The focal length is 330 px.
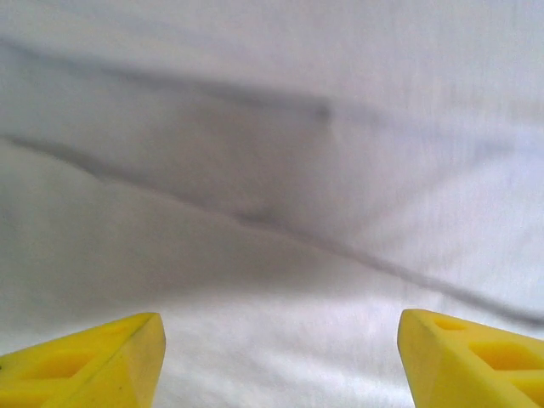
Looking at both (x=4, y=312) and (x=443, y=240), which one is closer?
(x=4, y=312)

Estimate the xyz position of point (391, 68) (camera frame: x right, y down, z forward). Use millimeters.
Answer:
(50, -59, 142)

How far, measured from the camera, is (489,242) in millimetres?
153

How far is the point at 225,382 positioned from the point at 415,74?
154mm

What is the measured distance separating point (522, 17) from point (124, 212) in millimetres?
194

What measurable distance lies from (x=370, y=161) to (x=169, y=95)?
0.285 ft

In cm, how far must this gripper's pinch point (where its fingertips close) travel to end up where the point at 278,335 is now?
5.0

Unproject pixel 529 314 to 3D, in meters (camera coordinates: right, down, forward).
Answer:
(0.123, 0.053, 0.158)

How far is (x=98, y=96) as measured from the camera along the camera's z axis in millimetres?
125

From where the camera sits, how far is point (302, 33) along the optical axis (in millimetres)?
136

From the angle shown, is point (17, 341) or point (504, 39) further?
point (504, 39)

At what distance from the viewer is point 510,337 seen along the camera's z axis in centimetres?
7.1

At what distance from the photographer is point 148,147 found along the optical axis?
129 millimetres

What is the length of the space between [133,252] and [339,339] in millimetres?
94

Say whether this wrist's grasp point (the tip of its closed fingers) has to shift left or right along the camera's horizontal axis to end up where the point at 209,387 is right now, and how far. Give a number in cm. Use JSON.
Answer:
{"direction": "left", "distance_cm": 2.9}

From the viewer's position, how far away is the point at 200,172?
132 millimetres

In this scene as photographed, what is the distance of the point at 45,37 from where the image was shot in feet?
0.399

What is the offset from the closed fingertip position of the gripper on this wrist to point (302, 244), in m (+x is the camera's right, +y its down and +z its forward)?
(0.010, -0.018, 0.046)

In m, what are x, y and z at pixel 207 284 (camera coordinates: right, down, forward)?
(-0.027, 0.032, 0.134)

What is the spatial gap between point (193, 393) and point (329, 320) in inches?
2.50

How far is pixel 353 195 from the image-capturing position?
0.142 metres

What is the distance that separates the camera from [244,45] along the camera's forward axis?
0.435 feet

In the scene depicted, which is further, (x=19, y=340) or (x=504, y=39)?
(x=504, y=39)

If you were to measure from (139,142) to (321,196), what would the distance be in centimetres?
7.6

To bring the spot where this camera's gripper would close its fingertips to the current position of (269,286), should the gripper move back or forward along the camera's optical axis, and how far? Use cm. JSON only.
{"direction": "forward", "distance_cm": 4.5}
